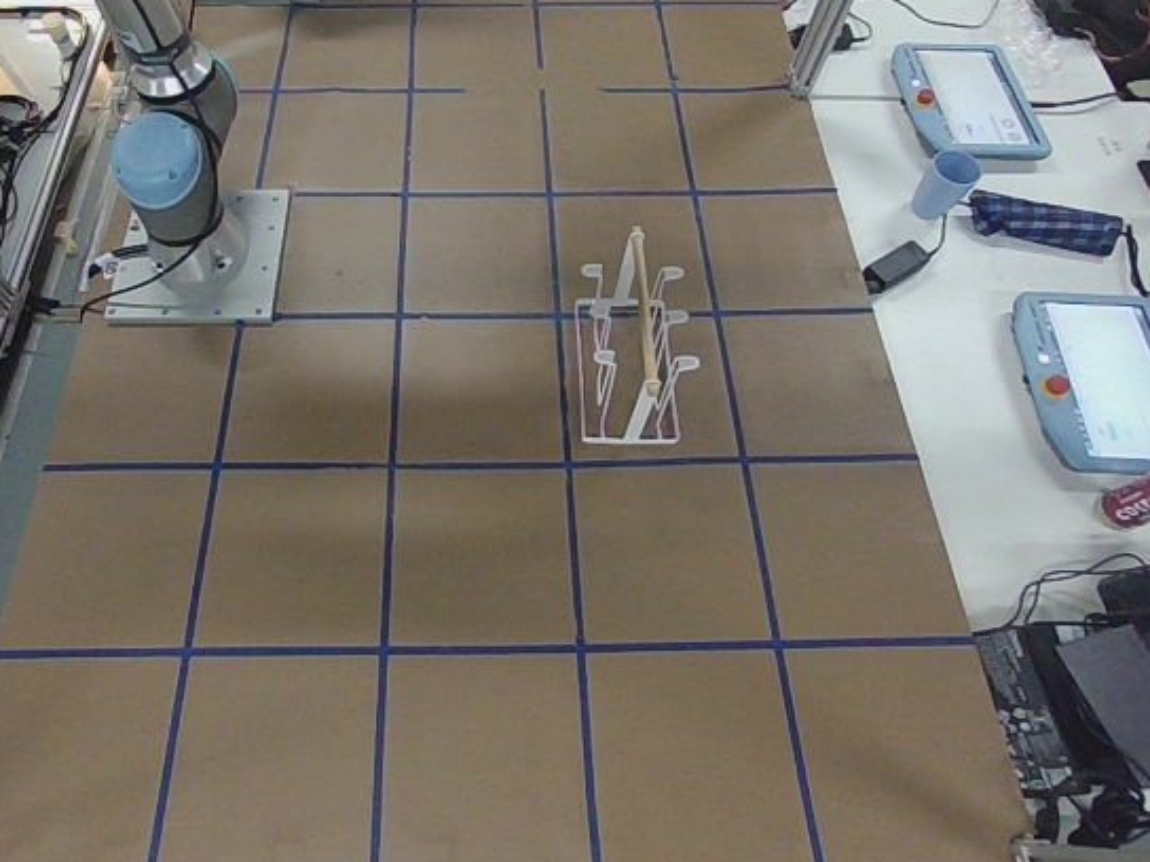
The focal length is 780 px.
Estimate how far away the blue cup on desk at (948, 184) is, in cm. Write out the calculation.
True size ~ 12.2 cm
Edge pixels: (931, 218), (965, 150)
Size in pixels = sqrt((965 - 931)**2 + (218 - 150)**2) = 76 px
Distance = focal length * true size / size in pixels = 780 * 12.2 / 76 = 125.2 cm
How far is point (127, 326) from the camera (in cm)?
117.3
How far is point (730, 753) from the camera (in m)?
0.89
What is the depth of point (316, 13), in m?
1.52
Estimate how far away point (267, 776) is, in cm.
88.1
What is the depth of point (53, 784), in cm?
87.3
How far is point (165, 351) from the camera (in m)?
1.15
